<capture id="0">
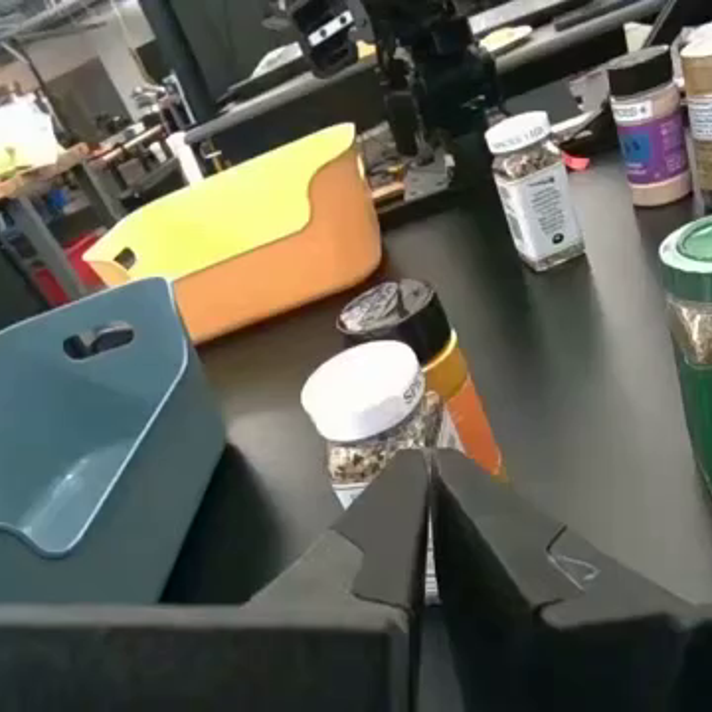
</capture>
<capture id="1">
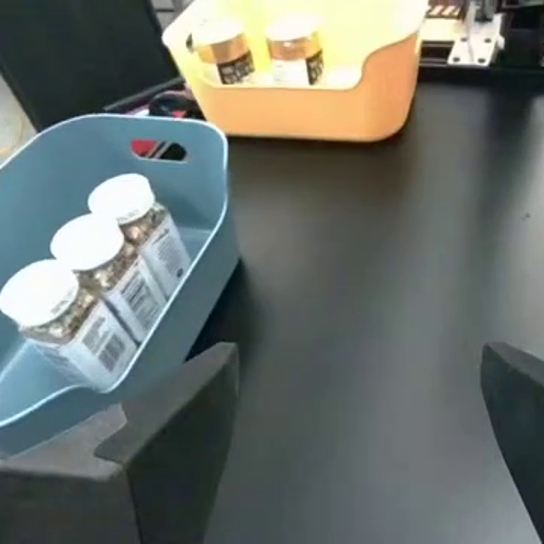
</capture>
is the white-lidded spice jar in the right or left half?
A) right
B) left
B) left
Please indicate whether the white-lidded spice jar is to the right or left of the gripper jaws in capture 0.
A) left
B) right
B) right
